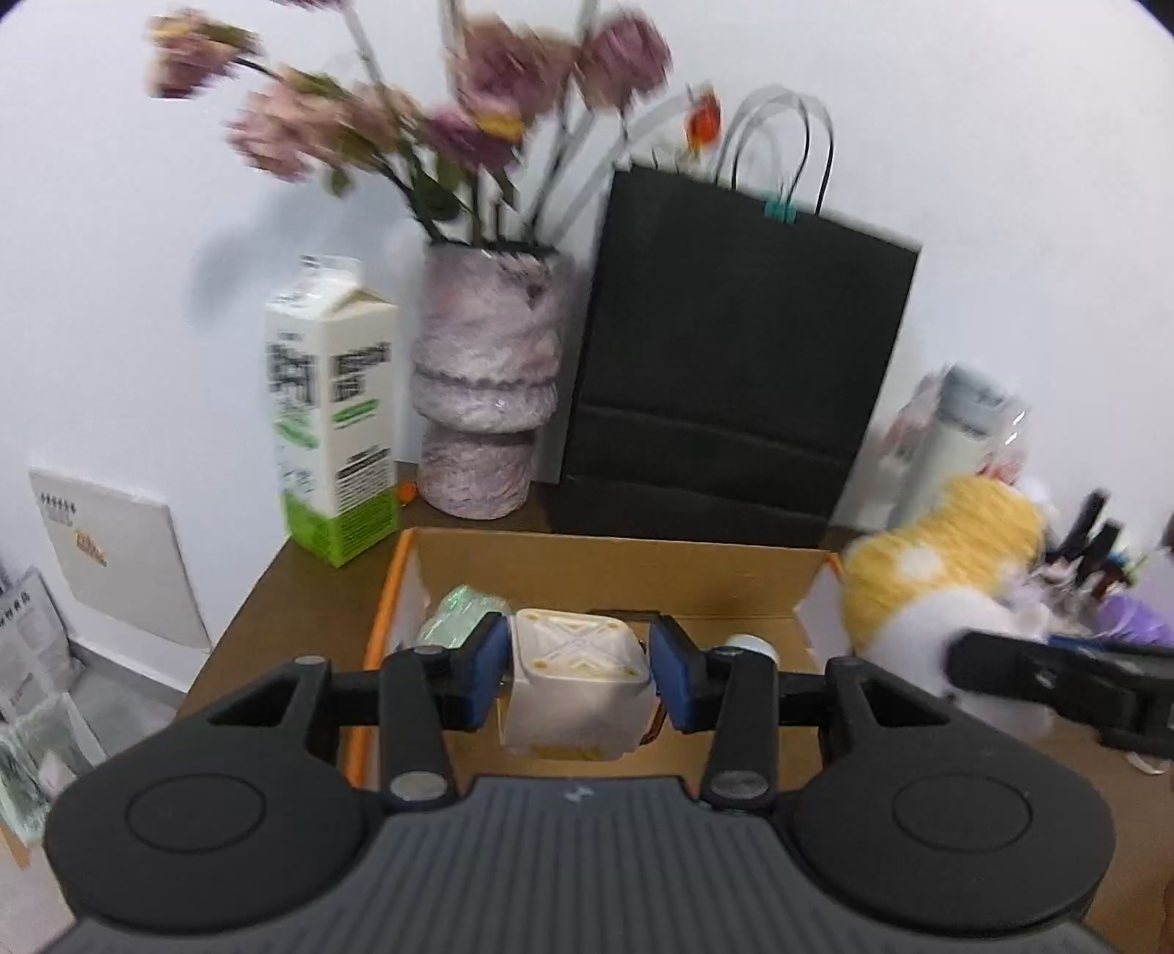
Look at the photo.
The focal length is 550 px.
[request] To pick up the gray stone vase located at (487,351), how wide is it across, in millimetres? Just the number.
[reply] 121
